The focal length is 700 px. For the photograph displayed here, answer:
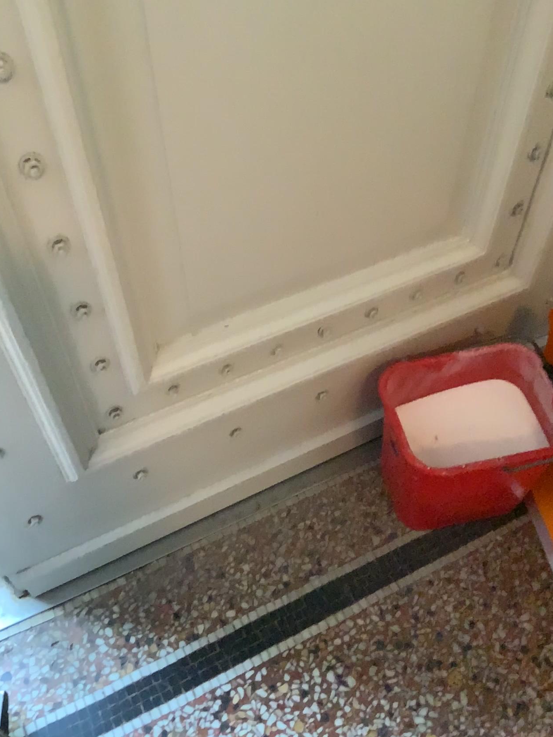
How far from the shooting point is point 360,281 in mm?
1094

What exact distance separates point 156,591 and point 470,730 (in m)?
0.57

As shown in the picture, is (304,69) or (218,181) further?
(218,181)

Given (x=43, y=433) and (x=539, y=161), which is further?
(x=539, y=161)

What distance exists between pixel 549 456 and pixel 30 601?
0.92 meters

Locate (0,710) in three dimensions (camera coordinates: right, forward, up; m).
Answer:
(-0.44, 1.13, -0.55)

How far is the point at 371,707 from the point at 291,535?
12.8 inches

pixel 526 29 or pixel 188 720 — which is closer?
pixel 526 29

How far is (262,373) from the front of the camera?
1.13 m

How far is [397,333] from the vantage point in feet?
3.99

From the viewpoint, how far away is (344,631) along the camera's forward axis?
1207mm

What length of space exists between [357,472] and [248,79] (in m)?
0.85

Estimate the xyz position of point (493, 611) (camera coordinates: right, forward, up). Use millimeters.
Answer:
(378, 1223, -424)

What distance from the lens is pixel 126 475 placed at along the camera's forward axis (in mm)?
1152

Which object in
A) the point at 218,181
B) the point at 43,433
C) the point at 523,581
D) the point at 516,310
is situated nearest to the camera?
the point at 218,181

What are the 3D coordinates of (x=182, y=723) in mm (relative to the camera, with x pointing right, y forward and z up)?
(-149, 1125, -566)

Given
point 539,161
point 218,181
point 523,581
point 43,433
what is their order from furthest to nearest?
point 523,581
point 539,161
point 43,433
point 218,181

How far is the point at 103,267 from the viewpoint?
2.70ft

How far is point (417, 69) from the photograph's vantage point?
0.86m

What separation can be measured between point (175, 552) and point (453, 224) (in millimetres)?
764

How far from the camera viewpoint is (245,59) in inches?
29.3

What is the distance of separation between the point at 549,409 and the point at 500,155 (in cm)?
44

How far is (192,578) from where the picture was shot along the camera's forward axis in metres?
1.28
